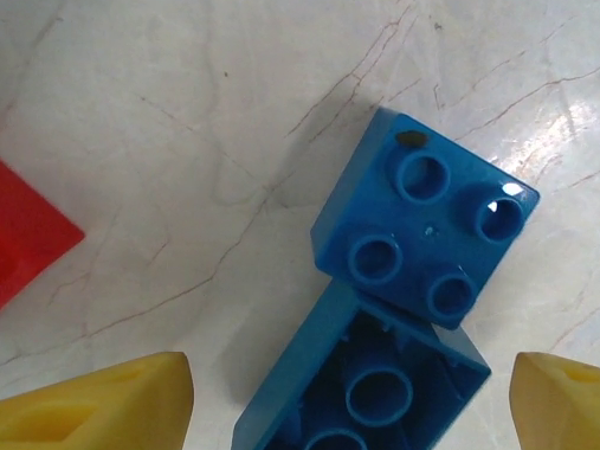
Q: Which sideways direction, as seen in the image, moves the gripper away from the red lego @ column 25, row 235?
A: Right
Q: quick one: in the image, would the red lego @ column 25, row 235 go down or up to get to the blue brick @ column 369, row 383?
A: Down
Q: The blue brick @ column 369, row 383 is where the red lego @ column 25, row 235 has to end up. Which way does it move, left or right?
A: Right
